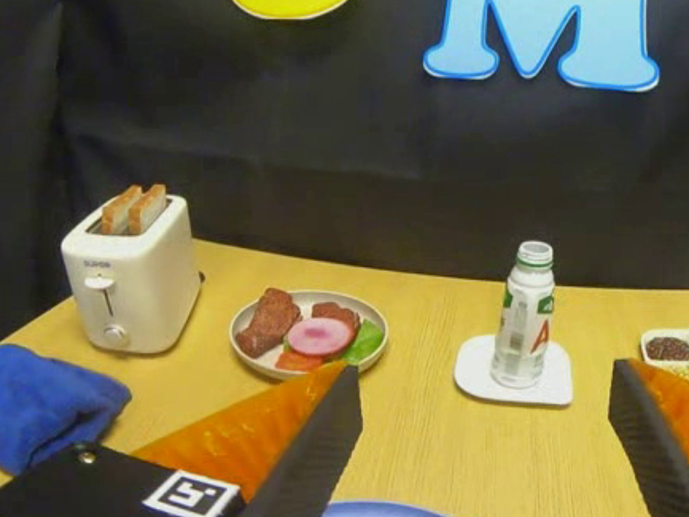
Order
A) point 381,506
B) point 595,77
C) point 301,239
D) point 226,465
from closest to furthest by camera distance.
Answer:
point 226,465 → point 381,506 → point 595,77 → point 301,239

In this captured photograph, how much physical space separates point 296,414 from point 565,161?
0.576 meters

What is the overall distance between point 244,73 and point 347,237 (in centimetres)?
29.8

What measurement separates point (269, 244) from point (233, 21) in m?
0.369

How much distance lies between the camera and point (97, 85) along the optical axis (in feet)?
2.518

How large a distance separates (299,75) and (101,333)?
0.444 metres

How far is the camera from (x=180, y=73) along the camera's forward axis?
0.707 metres

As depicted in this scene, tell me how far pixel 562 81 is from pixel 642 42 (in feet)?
0.382

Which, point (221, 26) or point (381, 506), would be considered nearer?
point (381, 506)

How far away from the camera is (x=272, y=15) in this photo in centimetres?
62.4

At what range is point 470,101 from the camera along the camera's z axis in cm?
59.8

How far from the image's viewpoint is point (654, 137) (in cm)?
54.0

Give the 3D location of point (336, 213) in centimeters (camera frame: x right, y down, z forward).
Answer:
(-1.2, -6.9, 72.5)

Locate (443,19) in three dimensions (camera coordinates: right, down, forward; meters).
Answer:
(0.107, -0.329, 0.561)

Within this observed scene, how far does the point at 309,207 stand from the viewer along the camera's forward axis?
73.3 cm

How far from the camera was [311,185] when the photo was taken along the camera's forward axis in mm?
717

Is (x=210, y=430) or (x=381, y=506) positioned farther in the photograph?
(x=381, y=506)

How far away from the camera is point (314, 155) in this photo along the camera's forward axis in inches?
27.39

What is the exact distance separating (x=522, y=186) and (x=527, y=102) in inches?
4.91

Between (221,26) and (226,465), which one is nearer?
(226,465)

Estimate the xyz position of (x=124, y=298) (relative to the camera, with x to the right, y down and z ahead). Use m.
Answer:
(-0.232, 0.056, 0.512)

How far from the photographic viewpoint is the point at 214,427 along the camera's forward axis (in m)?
0.120

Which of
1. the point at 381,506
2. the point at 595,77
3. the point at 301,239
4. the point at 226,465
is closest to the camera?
the point at 226,465
